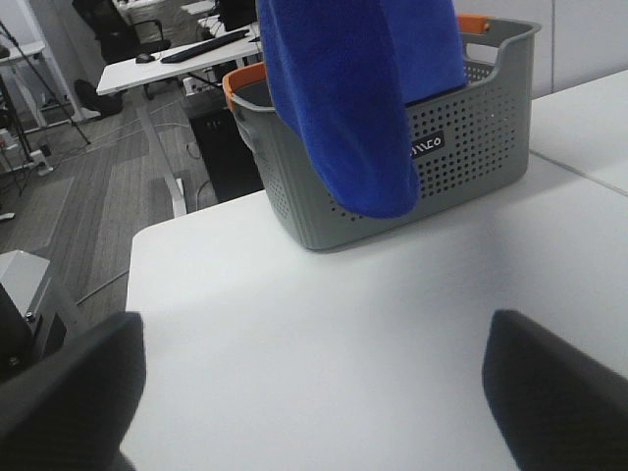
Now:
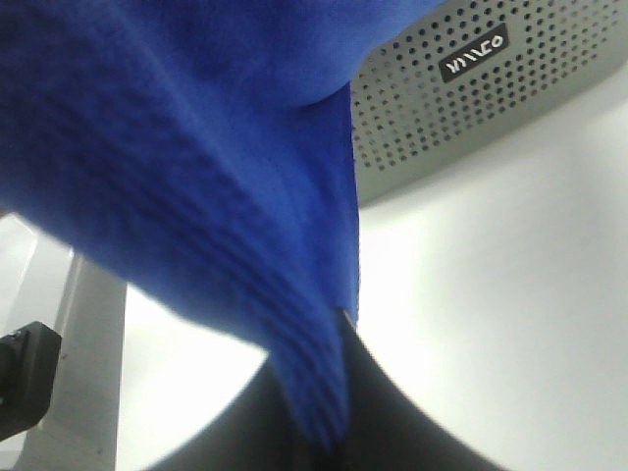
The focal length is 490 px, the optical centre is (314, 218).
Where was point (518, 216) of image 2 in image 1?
[446, 262]
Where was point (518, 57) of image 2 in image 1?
[450, 155]
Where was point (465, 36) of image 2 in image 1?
[417, 134]
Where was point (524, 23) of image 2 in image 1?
[455, 133]
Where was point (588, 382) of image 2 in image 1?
hidden
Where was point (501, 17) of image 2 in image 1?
[440, 126]
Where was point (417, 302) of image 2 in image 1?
[372, 311]
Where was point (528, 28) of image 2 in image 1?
[457, 137]
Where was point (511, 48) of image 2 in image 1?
[446, 148]
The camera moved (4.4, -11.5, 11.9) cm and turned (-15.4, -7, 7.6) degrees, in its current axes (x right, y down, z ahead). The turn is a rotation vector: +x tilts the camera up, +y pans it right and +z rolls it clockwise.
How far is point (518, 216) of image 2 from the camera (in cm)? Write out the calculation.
In image 1: (446, 262)
Lens distortion: small
Without the rotation = (446, 262) rotated by (15.4, 7, -7.6) degrees = (512, 105)
Disparity in y = 105 - 216 = -111 px
Pixels from centre = 105 - 218 = -113 px
Depth = (focal length * move down - pixels from centre * move ahead) / disparity = (490 * (-11.5) - (-113) * 11.9) / (-111) = (-5635 - (-1344.7)) / (-111) = -4290.3 / (-111) = 38.7 cm
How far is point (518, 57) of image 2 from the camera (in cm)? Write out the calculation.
In image 1: (450, 155)
Lens distortion: small
Without the rotation = (450, 155) rotated by (15.4, 7, -7.6) degrees = (511, -18)
Disparity in y = -18 - 57 = -75 px
Pixels from centre = -18 - 218 = -236 px
Depth = (focal length * move down - pixels from centre * move ahead) / disparity = (490 * (-11.5) - (-236) * 11.9) / (-75) = (-5635 - (-2808.4)) / (-75) = -2826.6 / (-75) = 37.7 cm
